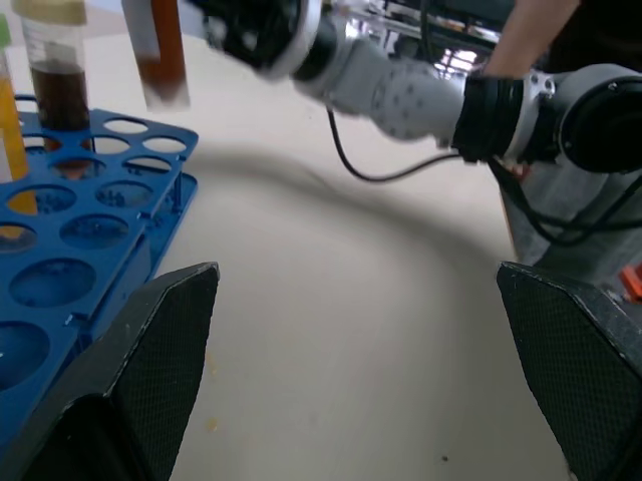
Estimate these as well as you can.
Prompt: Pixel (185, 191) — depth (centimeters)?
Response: 29.4 centimetres

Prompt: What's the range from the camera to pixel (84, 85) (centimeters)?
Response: 25.3 centimetres

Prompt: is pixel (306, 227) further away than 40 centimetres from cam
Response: No

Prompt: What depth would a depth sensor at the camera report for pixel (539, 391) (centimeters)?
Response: 8.3 centimetres

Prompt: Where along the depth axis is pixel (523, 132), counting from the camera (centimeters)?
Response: 27.8 centimetres

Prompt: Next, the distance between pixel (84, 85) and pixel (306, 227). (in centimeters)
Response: 17.5 centimetres

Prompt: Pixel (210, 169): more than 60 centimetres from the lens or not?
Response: No

